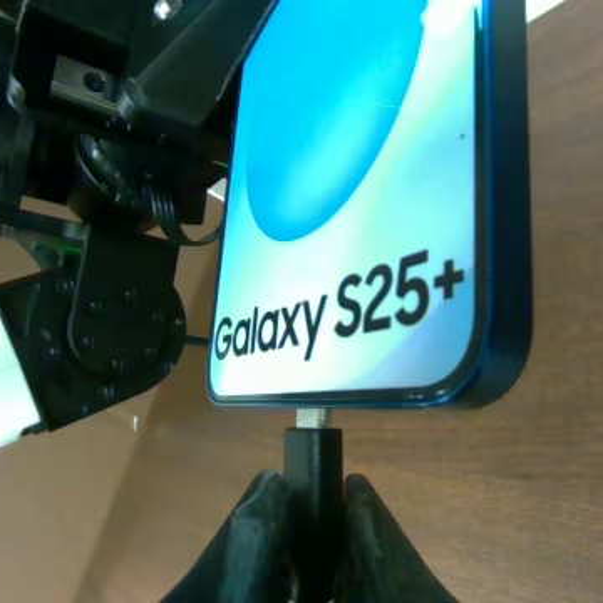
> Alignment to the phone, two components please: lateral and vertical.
0.8 centimetres right, then 4.1 centimetres up
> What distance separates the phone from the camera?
~7.1 centimetres
